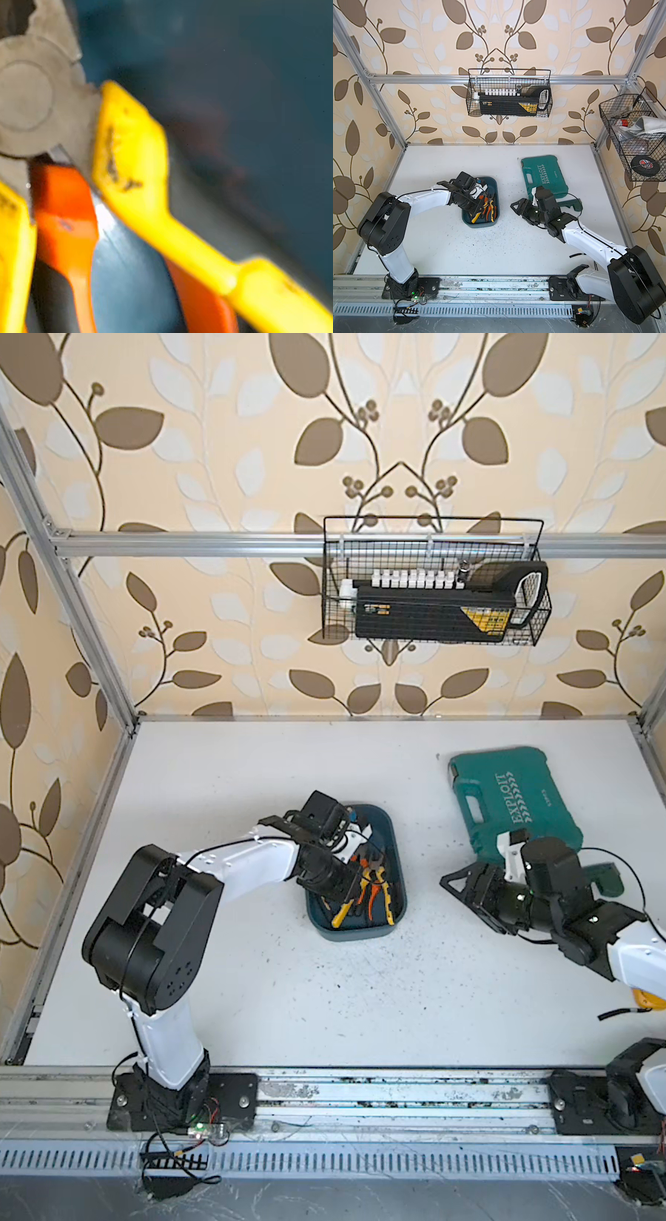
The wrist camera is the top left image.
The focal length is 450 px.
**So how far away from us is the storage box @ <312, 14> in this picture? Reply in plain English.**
The storage box @ <312, 14> has a depth from the camera of 9.2 centimeters.

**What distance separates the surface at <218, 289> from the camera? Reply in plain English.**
The distance from the camera to the surface at <218, 289> is 8.9 centimeters.

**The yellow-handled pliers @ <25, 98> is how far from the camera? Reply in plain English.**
The depth of the yellow-handled pliers @ <25, 98> is 8.3 centimeters.

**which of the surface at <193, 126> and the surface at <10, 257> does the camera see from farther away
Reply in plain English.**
For the surface at <193, 126> versus the surface at <10, 257>, the deeper object is the surface at <193, 126>.

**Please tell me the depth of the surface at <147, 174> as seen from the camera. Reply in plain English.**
The estimated depth of the surface at <147, 174> from the camera is 8.4 centimeters.

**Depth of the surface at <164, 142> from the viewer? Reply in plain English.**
The surface at <164, 142> has a depth from the camera of 8.7 centimeters.

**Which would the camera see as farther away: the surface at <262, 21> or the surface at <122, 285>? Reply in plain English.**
Of the two, the surface at <262, 21> and the surface at <122, 285>, the farther is the surface at <122, 285>.

